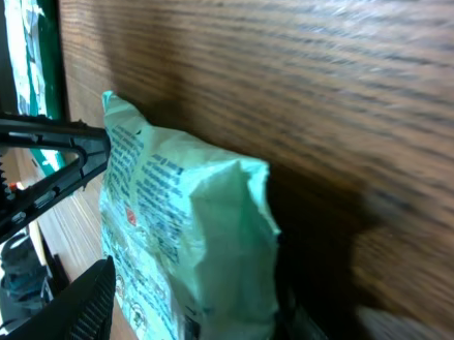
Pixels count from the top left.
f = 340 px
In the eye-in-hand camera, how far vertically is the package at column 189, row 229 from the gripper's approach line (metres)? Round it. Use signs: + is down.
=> -0.02
